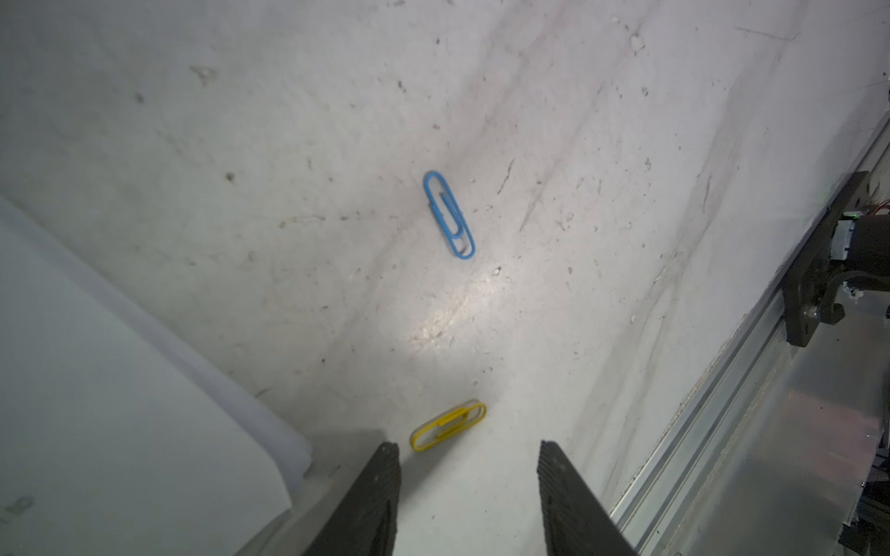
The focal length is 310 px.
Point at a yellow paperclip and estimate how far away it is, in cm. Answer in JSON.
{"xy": [459, 418], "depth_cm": 10.8}
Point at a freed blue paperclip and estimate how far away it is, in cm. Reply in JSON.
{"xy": [446, 193], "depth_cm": 9.6}
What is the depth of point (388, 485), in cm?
8.5
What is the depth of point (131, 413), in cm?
6.5
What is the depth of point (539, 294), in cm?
12.1
